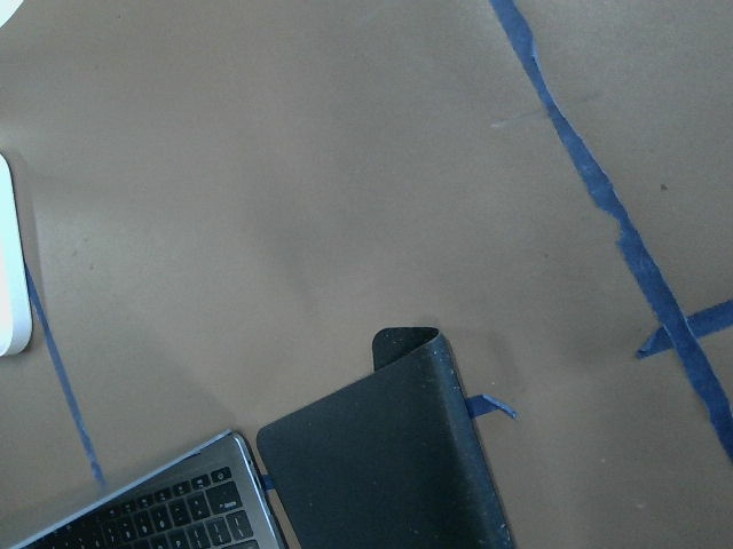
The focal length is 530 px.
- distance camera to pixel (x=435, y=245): 0.27 m.
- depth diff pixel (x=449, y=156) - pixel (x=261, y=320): -0.06 m.
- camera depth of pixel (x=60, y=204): 0.40 m.
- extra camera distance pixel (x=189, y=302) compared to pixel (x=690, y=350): 0.13 m.
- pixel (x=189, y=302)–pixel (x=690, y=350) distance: 0.28 m.
